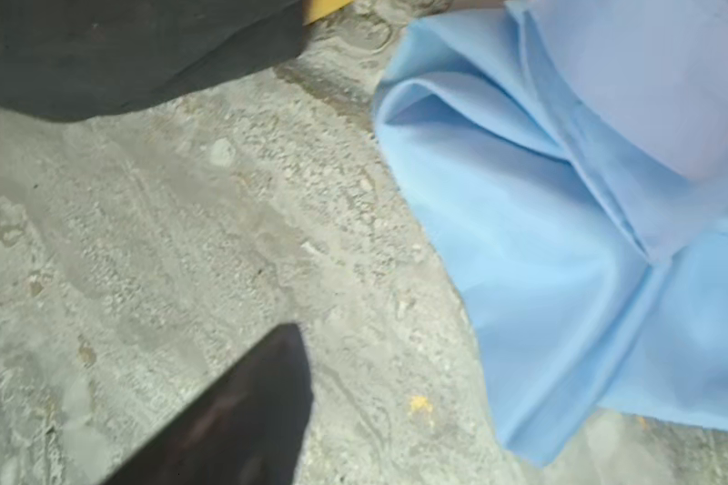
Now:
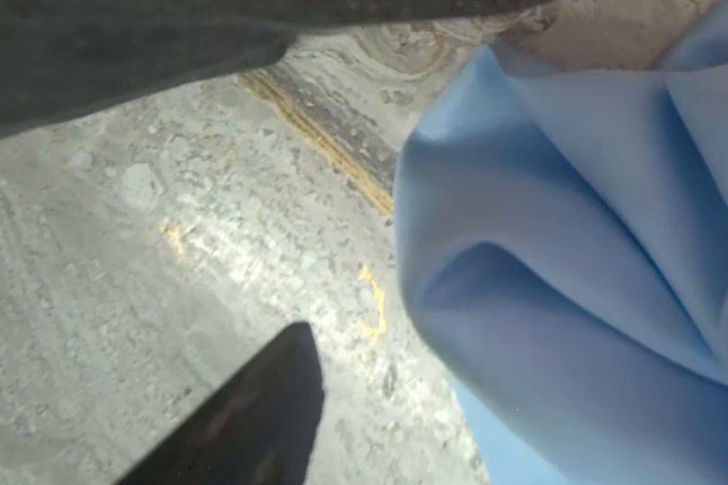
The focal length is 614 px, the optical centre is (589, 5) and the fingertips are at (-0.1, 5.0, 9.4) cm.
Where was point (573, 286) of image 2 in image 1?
[465, 106]
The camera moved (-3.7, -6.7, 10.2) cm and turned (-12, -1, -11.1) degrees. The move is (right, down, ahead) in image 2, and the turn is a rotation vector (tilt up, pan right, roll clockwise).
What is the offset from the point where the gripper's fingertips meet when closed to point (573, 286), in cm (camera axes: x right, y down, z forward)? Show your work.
Same point in image 1: (465, 106)
Lens distortion: small
With the camera's turn undone = (465, 106) rotated by (12, 1, 11.1) degrees = (473, -47)
Shift in y = -47 - 286 = -333 px
Pixels from centre = -47 - 5 = -52 px
Depth = (focal length * move down - pixels from centre * move ahead) / shift = (614 * (-6.7) - (-52) * 10.2) / (-333) = (-4113.8 - (-530.4)) / (-333) = -3583.4 / (-333) = 10.8 cm
Right of the camera ~ -0.3 cm
Down from the camera ~ 4.6 cm
Offset = (right, down, depth) - fingertips = (-0.3, 4.6, 10.8) - (-0.1, 5.0, 9.4) = (-0.2, -0.4, 1.4) cm
Between the fingers? maybe
